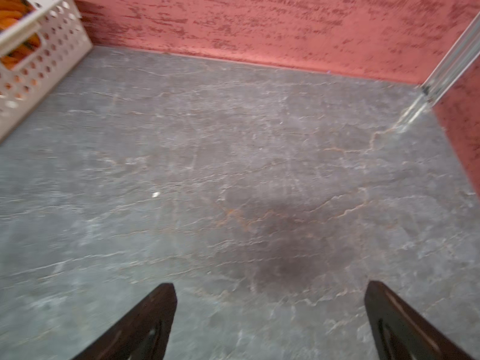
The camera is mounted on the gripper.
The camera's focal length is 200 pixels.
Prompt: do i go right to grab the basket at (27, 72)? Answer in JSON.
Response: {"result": false}

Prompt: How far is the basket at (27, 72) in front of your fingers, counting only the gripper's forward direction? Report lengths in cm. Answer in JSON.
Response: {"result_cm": 24.3}

